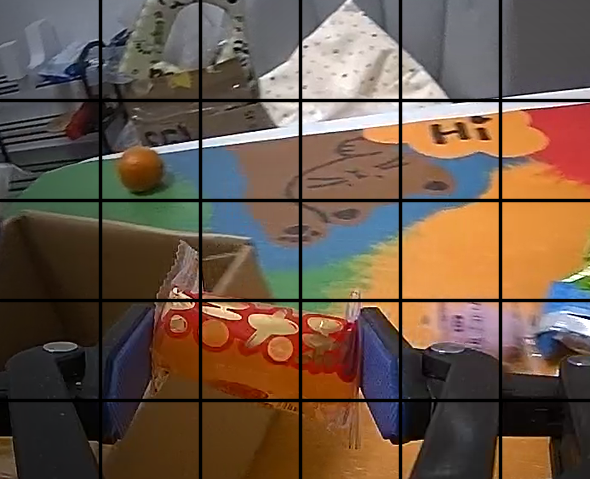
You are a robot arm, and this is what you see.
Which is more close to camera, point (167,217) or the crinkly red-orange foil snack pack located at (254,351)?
the crinkly red-orange foil snack pack located at (254,351)
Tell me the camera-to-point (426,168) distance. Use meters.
roughly 0.504 m
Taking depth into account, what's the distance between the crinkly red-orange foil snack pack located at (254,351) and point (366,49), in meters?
roughly 0.976 m
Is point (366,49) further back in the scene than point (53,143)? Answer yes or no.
no
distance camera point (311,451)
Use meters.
roughly 0.302 m
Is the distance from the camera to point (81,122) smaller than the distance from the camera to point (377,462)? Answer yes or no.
no
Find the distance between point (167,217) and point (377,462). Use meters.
roughly 0.296 m
